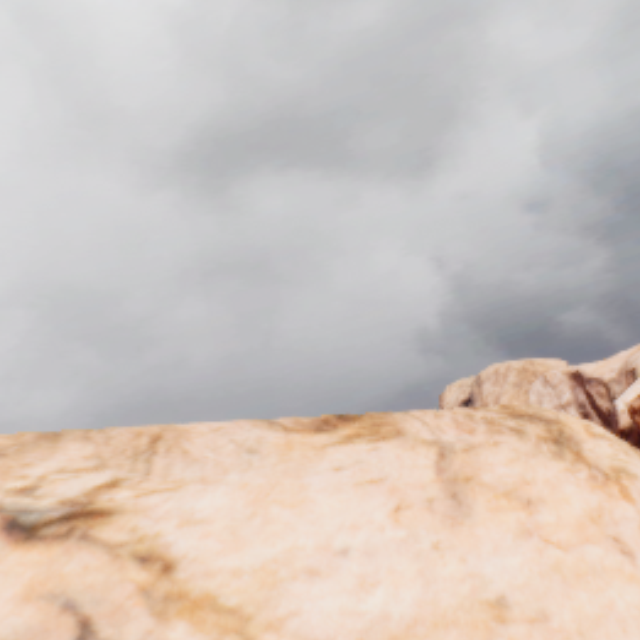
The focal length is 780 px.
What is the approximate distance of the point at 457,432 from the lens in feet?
26.8

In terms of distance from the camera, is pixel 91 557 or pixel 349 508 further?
pixel 349 508

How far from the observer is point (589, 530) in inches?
273

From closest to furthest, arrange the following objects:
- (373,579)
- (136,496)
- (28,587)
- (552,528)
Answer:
1. (28,587)
2. (373,579)
3. (136,496)
4. (552,528)

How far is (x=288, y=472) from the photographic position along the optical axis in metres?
7.00

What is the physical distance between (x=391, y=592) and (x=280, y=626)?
2.78ft

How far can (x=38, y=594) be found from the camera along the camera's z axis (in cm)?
555

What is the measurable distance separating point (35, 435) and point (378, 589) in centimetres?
319

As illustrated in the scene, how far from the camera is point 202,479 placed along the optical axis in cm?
673

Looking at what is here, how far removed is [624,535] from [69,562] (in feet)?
14.8

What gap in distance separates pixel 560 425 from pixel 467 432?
125 cm

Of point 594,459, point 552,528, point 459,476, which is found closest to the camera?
point 552,528

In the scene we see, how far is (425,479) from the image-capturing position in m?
7.24

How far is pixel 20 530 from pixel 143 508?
82cm

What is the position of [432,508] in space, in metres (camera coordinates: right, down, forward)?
(1.02, 1.58, 6.85)

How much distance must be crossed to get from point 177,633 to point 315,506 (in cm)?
156

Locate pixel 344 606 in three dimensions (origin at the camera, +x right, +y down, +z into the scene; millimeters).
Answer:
(230, 1927, 5671)

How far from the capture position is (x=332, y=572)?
5959 mm

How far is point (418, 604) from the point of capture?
19.0 feet

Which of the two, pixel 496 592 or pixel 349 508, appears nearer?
pixel 496 592

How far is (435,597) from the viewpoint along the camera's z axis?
589cm

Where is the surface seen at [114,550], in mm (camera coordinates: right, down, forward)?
(-1330, 1532, 5859)

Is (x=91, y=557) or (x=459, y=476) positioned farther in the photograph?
(x=459, y=476)
